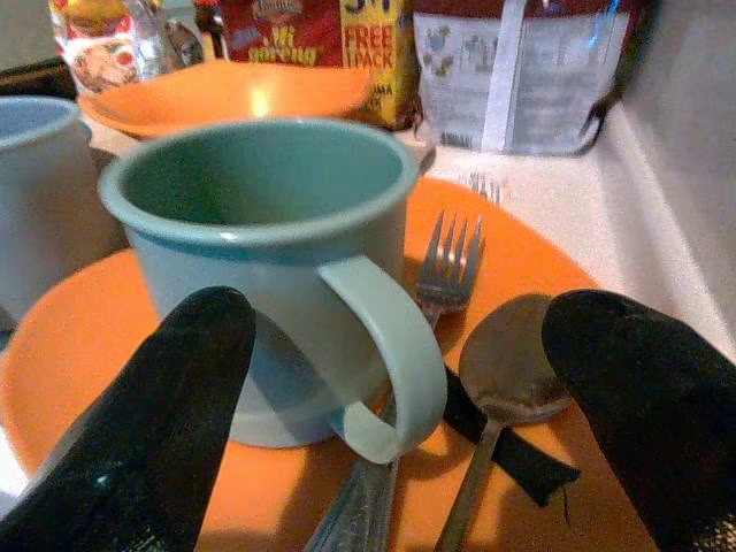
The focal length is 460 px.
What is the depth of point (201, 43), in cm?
52.2
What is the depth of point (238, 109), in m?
0.38
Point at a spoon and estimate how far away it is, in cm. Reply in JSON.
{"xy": [500, 380], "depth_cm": 15.2}
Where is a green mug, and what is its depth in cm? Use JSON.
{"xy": [269, 265], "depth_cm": 10.0}
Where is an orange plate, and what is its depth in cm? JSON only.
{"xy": [68, 345], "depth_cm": 16.9}
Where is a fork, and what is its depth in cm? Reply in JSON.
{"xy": [443, 269], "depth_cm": 21.1}
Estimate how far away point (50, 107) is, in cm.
21.2
